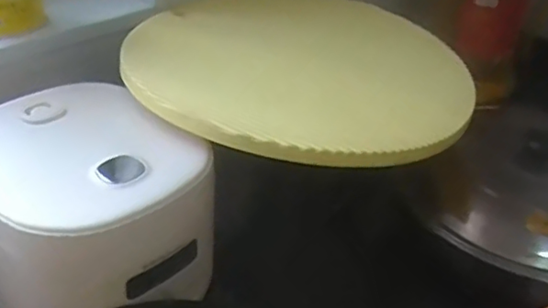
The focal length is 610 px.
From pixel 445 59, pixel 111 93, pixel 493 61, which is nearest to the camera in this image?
pixel 111 93

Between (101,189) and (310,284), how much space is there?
34.9cm

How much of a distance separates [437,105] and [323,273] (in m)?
0.257

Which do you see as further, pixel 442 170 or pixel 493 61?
pixel 493 61

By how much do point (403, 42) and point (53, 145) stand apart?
416mm

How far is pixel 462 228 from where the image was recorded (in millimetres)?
658

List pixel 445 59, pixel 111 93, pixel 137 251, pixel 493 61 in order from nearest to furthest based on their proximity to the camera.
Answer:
1. pixel 137 251
2. pixel 111 93
3. pixel 445 59
4. pixel 493 61

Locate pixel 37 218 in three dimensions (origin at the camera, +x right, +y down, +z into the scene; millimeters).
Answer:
(-194, 53, 502)

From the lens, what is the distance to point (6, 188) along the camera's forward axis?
20.97 inches

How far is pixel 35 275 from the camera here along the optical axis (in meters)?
0.522

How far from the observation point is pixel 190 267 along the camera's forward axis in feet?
1.916

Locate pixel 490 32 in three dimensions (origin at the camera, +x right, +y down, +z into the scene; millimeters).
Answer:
(374, -210, 1058)

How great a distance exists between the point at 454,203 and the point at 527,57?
61.9 centimetres

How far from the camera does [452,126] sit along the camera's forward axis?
24.94 inches

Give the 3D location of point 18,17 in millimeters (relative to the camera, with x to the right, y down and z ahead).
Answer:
(-284, -152, 681)

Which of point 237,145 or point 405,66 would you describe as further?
point 405,66

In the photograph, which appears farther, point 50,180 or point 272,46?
point 272,46

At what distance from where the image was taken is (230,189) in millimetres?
783

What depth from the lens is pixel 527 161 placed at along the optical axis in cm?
68.7

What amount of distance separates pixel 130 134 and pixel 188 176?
84 millimetres

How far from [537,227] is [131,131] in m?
0.429

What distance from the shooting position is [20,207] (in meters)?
0.513

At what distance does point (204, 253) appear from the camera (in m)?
0.597
